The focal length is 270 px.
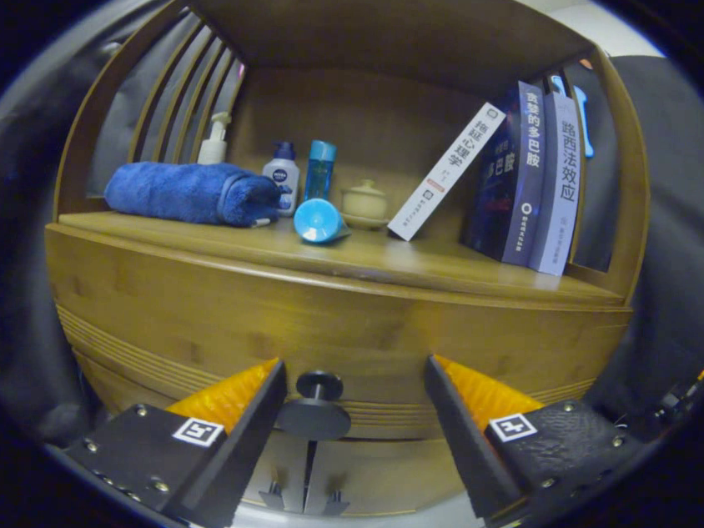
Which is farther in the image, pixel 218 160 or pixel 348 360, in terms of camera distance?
pixel 218 160

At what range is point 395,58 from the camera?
1.163 feet

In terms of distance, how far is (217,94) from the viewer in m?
0.346

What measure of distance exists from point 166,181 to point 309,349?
0.666 feet

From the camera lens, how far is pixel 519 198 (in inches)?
9.85

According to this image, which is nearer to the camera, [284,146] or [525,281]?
[525,281]

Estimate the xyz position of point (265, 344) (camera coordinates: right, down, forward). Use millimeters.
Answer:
(-49, 52, 143)

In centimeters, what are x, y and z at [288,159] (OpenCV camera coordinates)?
(-10.3, -19.0, 40.0)

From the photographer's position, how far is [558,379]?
162 millimetres

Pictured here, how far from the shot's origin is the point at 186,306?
0.458 ft

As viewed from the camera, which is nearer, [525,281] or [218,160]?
[525,281]

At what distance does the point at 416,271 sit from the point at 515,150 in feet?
0.800

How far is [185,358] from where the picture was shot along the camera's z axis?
0.147 m

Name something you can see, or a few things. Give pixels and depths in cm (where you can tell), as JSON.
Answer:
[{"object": "round drawer knob", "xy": [315, 404]}, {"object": "white pump bottle", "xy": [214, 141], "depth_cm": 35.9}, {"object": "wooden cabinet", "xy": [168, 309], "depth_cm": 14.0}, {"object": "desk", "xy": [402, 263]}, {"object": "dark cap", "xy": [284, 150], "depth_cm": 39.3}, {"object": "rolled blue towel", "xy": [188, 193], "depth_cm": 19.5}]

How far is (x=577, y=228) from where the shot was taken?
23.7 centimetres

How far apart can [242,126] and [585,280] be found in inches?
24.60

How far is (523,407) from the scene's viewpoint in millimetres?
78

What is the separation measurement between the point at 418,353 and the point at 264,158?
0.477 meters
